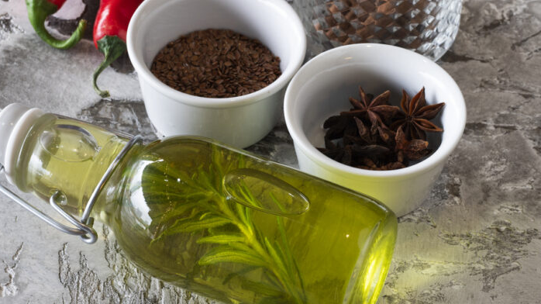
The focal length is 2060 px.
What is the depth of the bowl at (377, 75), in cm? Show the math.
Endpoints: (291, 79), (450, 154)
Physical span: about 8.3 cm
Span in the image = sqrt((450 - 291)^2 + (154 - 79)^2) = 176 px
Distance = focal length * physical span / span in the image = 2060 * 8.3 / 176 = 97.1 cm
